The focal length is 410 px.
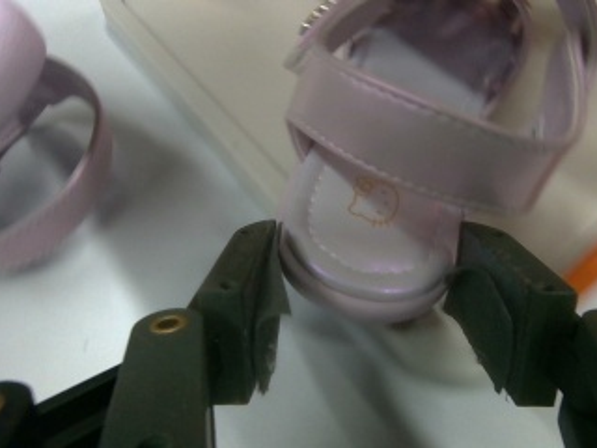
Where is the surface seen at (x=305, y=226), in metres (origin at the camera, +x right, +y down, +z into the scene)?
(0.002, 0.001, 0.098)

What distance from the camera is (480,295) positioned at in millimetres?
82

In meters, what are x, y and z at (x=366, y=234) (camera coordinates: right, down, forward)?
(0.016, 0.002, 0.096)

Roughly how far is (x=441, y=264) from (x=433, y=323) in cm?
3.0

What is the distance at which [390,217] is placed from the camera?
3.86 inches

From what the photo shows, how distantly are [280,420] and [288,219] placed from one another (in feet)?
0.176

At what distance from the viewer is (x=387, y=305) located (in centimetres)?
8.8

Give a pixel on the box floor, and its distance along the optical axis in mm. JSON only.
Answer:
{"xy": [217, 64], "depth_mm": 177}

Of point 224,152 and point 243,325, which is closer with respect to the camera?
point 243,325

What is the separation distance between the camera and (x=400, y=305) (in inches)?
3.47

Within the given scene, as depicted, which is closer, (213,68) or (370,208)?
(370,208)

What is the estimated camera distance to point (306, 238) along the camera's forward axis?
9.7cm

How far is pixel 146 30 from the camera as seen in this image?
18.9 cm

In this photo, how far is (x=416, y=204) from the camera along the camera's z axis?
0.100 m

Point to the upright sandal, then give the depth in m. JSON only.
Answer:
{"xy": [402, 178], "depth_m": 0.082}

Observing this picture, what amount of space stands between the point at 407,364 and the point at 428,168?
62 mm

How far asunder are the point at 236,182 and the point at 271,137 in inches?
0.83

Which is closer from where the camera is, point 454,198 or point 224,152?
point 454,198

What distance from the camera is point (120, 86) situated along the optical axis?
0.180 m
